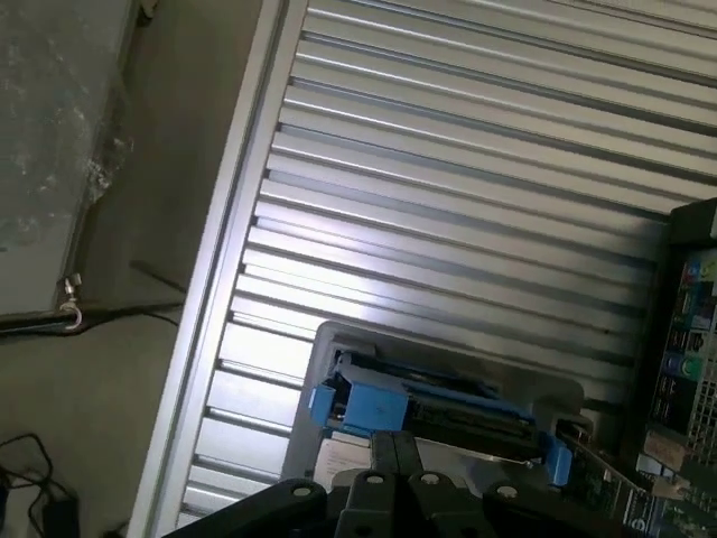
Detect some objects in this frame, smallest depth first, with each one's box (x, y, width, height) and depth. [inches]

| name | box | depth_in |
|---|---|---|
| green circuit board | [564, 451, 56, 67] | 11.2 |
| metal hook | [59, 300, 24, 31] | 17.1 |
| clear plastic wrap | [0, 0, 132, 252] | 41.1 |

